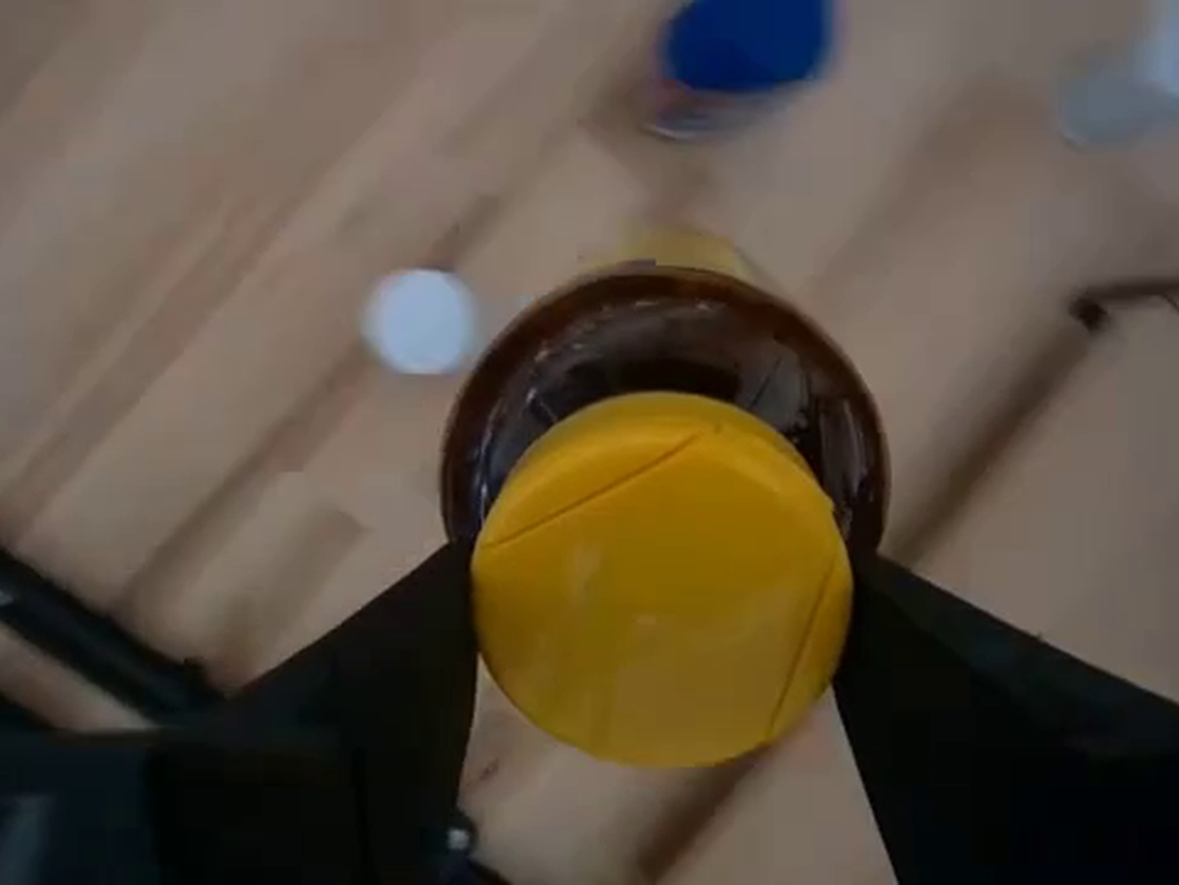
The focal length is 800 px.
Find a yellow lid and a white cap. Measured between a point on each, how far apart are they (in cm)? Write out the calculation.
Yellow lid: pixel (661, 566), depth ≈ 8.7 cm
White cap: pixel (421, 310), depth ≈ 28.4 cm
Offset across the image ≈ 9.1 cm
Depth offset = 28.4 − 8.7 = 19.7 cm
Distance = √(offset across the image² + depth offset²) = √(9.1² + 19.7²) = 21.7 cm
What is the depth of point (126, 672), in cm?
34.0
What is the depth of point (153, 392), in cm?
34.5
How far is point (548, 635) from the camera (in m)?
0.091
